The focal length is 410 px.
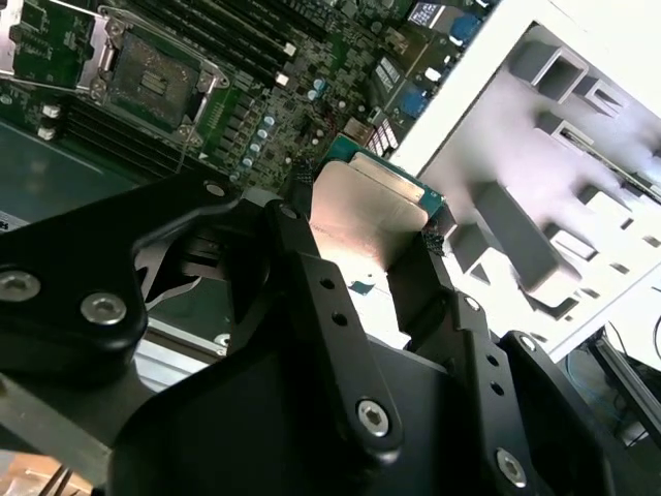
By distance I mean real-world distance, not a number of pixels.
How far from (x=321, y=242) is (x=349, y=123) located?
7.90 inches

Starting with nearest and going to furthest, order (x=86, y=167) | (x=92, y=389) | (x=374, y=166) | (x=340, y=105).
1. (x=92, y=389)
2. (x=374, y=166)
3. (x=340, y=105)
4. (x=86, y=167)

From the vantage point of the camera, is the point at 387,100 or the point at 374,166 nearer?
the point at 374,166

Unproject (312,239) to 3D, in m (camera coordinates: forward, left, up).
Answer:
(0.104, 0.004, 0.002)

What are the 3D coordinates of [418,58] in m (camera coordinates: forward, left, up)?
(0.212, -0.047, 0.098)

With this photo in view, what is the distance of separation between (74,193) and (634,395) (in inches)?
55.23

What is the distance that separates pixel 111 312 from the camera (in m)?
0.064

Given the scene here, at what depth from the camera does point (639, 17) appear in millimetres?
310

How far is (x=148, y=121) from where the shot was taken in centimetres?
33.5

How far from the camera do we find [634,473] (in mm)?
82

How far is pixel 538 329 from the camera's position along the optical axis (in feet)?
1.597

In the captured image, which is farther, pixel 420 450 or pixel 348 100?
pixel 348 100

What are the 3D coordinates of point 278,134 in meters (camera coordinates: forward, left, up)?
(0.343, 0.042, 0.093)

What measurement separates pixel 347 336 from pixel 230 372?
0.070ft

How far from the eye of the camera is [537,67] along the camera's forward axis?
299 mm

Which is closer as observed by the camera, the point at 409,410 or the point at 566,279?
the point at 409,410

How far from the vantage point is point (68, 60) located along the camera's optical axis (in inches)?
12.29

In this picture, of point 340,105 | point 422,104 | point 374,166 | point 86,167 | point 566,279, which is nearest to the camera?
point 374,166

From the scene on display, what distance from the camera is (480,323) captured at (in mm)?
110

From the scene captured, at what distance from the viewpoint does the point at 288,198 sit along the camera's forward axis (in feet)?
0.413

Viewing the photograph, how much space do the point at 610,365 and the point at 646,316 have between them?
0.432m

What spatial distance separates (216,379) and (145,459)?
16 mm

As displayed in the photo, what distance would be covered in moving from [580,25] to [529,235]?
167mm
